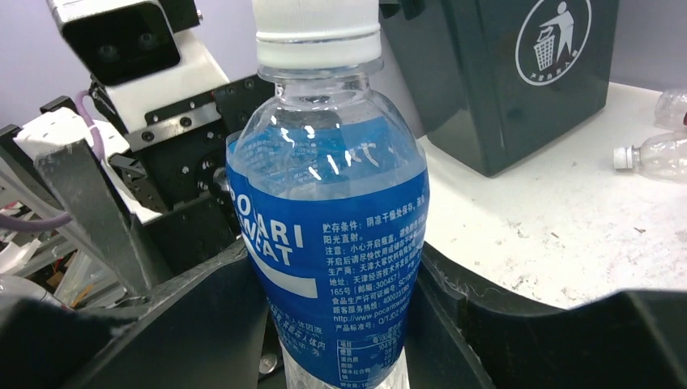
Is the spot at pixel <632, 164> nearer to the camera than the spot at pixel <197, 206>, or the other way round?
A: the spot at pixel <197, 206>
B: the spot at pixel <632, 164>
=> A
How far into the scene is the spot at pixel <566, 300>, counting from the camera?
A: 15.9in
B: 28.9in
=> A
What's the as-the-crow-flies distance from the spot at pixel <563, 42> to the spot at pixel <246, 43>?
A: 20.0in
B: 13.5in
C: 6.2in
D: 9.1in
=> A
